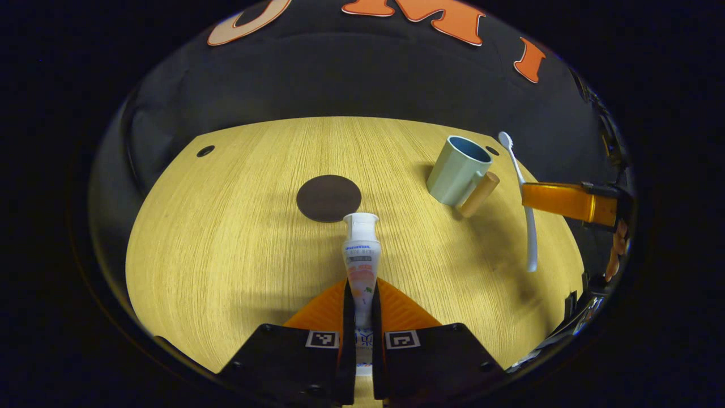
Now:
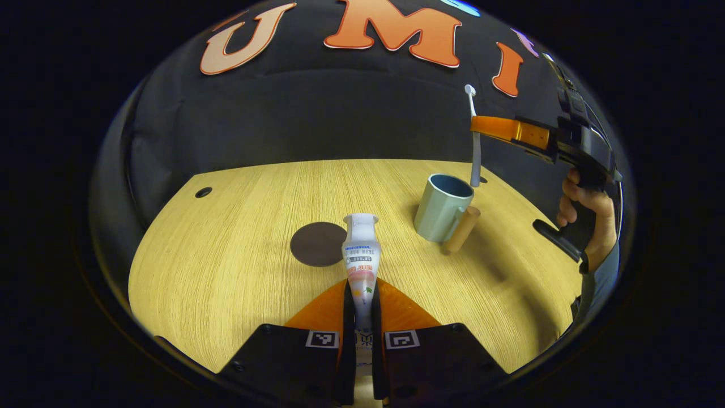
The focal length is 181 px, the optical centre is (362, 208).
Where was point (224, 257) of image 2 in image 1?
[223, 215]
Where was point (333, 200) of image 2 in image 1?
[343, 154]
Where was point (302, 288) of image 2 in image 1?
[306, 246]
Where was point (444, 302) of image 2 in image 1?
[454, 271]
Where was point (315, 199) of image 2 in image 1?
[324, 152]
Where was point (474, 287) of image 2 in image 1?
[483, 258]
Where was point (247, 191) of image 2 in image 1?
[252, 147]
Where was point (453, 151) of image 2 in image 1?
[468, 120]
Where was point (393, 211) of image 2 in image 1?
[406, 169]
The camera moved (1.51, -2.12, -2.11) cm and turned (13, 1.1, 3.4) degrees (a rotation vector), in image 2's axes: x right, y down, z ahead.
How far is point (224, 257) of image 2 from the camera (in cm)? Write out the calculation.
Same point in image 1: (223, 215)
Lens distortion: too large to triangulate
Depth by eye ≈ 27.6 cm
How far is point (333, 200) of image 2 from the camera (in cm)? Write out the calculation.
Same point in image 1: (343, 154)
Lens distortion: too large to triangulate
Depth by eye ≈ 44.9 cm
